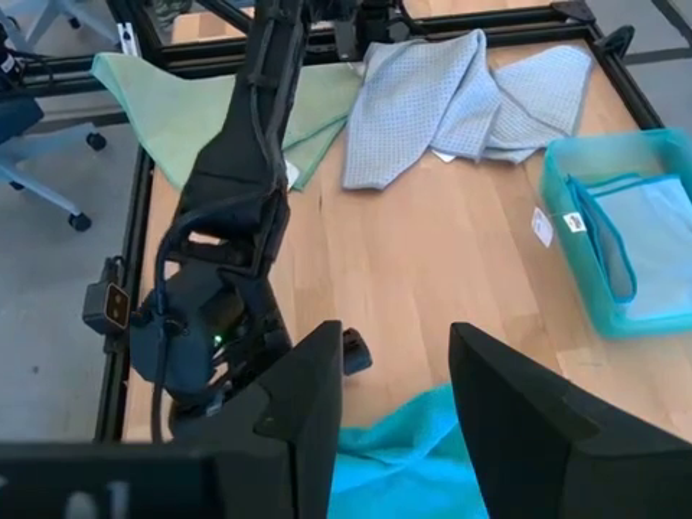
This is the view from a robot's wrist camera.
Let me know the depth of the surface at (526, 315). 53.7cm
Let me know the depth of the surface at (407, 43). 74.5cm
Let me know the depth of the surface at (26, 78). 78.3cm
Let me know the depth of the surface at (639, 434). 5.8cm
